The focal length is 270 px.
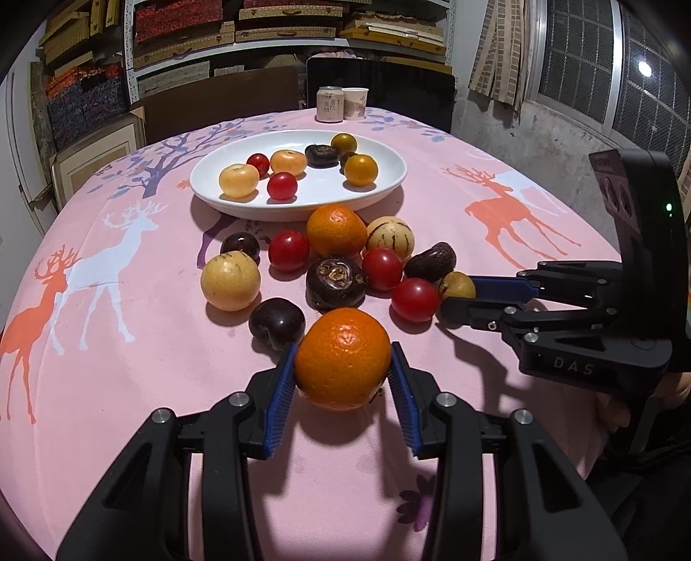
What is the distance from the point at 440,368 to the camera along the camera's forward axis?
0.151 metres

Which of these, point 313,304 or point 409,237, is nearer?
point 313,304

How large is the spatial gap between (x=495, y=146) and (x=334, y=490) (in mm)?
1848

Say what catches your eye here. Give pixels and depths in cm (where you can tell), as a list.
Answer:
- drink can (331,105): 51.5 cm
- yellow pear (230,281): 15.3 cm
- large orange (343,358): 9.5 cm
- paper cup (356,104): 54.3 cm
- striped melon (390,237): 19.6 cm
- white plate (389,186)

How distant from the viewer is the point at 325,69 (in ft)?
3.342

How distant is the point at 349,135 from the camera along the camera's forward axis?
1.094ft

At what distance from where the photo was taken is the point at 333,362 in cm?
9.4

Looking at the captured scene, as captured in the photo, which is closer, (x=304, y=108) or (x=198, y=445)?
(x=198, y=445)

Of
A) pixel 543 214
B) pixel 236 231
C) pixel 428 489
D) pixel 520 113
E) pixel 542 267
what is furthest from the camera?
pixel 520 113

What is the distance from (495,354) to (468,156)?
42.3 centimetres

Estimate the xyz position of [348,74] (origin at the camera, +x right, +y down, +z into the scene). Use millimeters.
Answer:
(35, -1099, 1071)

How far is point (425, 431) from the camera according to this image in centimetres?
6.5

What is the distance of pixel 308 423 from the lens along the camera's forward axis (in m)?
0.125

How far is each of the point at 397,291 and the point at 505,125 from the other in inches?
67.13

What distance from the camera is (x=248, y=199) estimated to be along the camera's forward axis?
260 mm

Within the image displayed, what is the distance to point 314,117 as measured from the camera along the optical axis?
0.578m

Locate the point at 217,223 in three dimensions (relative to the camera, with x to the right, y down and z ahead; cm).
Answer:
(-12.6, -6.2, 24.4)

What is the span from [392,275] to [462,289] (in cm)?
5.0
